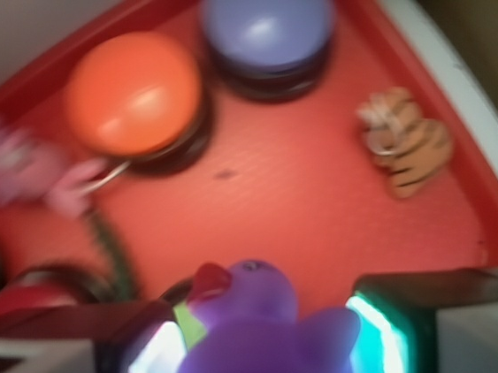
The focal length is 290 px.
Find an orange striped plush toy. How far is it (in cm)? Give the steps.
Position in the image: (410, 145)
Edges: (383, 93), (429, 179)
Size in pixels = √((429 - 383)² + (179 - 93)²) = 98 px
Real size ≈ 5.6 cm
Depth = focal length · real size / size in pixels = 290 · 5.6 / 98 = 16.6 cm
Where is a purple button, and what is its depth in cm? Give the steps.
Position in the image: (264, 35)
Edges: (206, 36), (330, 36)
Size in pixels = 330 - 206 = 124 px
Real size ≈ 7.0 cm
Depth = focal length · real size / size in pixels = 290 · 7.0 / 124 = 16.4 cm
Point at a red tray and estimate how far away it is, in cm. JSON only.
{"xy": [287, 189], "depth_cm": 18.8}
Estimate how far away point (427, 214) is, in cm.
19.0
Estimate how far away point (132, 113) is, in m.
0.152
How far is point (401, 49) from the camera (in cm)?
17.6
